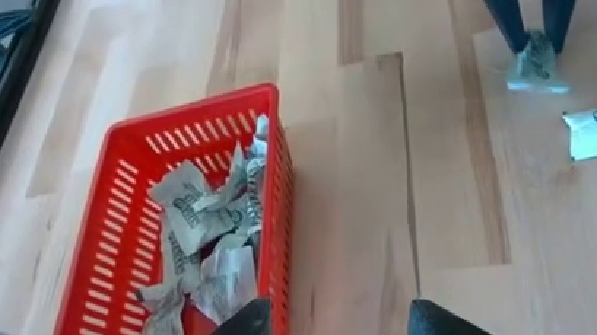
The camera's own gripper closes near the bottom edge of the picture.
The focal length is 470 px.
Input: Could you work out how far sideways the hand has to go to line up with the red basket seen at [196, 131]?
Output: 7.2 cm left
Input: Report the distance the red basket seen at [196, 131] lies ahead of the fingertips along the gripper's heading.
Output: roughly 18.8 cm
